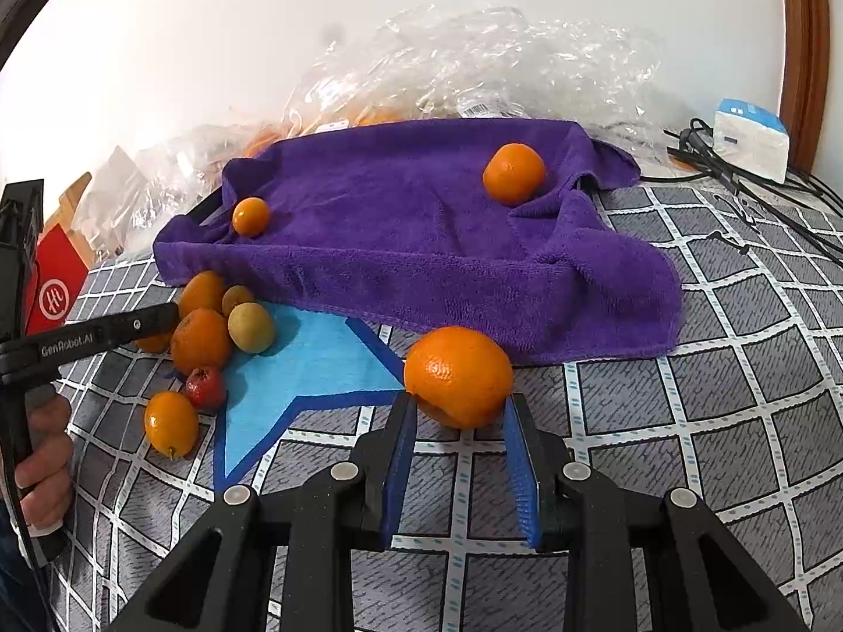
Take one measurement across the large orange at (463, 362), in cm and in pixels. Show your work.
Real size ≈ 3.3 cm
Edges: (437, 421), (478, 331)
Apparent size = √((478 - 437)² + (421 - 331)²) = 99 px
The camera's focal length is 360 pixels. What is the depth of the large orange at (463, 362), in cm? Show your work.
Distance from the camera = focal length · real size / apparent size = 360 · 3.3 / 99 = 12.0 cm
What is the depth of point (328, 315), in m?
0.184
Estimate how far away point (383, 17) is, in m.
0.342
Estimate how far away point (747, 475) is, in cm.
9.3
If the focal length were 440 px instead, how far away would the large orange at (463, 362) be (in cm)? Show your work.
Distance from the camera = focal length · real size / apparent size = 440 · 3.3 / 99 = 14.7 cm
